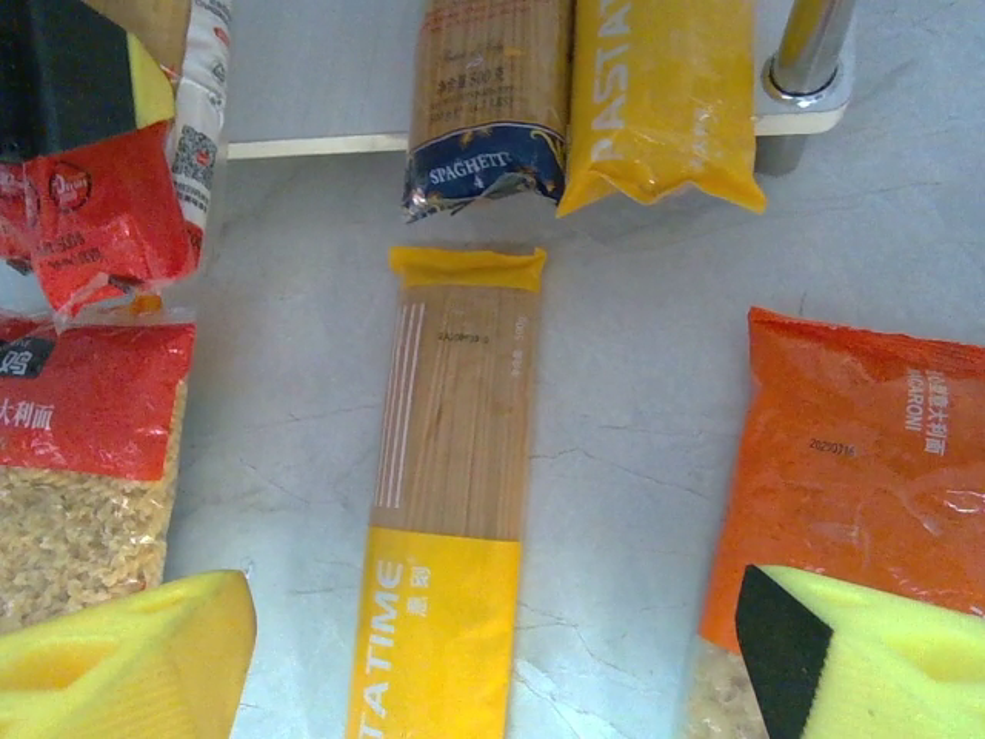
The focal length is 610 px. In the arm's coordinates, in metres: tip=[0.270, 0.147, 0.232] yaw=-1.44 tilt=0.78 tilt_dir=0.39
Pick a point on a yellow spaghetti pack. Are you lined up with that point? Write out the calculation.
Yellow spaghetti pack: at (450, 507)
Where the gripper would land if lowered straight down: (606, 563)
Gap right in the picture ≈ -0.073 m
Gap up in the picture ≈ 0.028 m
Picture right, in the arm's axes = (cos(yaw), sin(yaw)) = (cos(-1.44), sin(-1.44)) = (0.130, -0.991)
Picture up, in the arm's axes = (-sin(yaw), cos(yaw)) = (0.991, 0.130)
Move = gap right × picture right + gap up × picture up = -0.073 × (0.130, -0.991) + 0.028 × (0.991, 0.130) = (0.018, 0.076) m
Goal = tip + move = (0.270, 0.147) + (0.018, 0.076) = (0.288, 0.223) m
Length of the move = √(0.018² + 0.076²) = 0.078 m
Lined up (within 0.02 m)? 0.078 ≥ 0.02, so no
